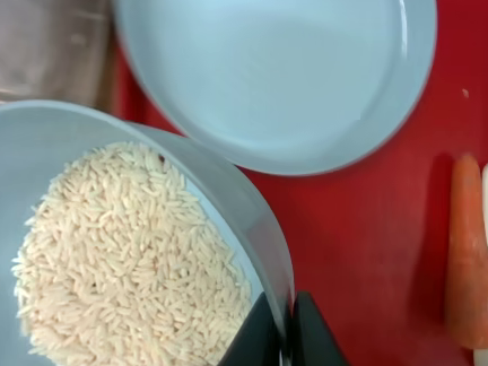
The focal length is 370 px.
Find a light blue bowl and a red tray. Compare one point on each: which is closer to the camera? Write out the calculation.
Light blue bowl: at (281, 60), depth ~ 22.4 cm
Red tray: at (362, 214), depth ~ 24.7 cm
Compare the depths: 22.4 < 24.7
Closer to the camera: light blue bowl
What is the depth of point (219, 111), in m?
0.214
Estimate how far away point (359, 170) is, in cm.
24.6
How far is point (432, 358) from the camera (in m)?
0.262
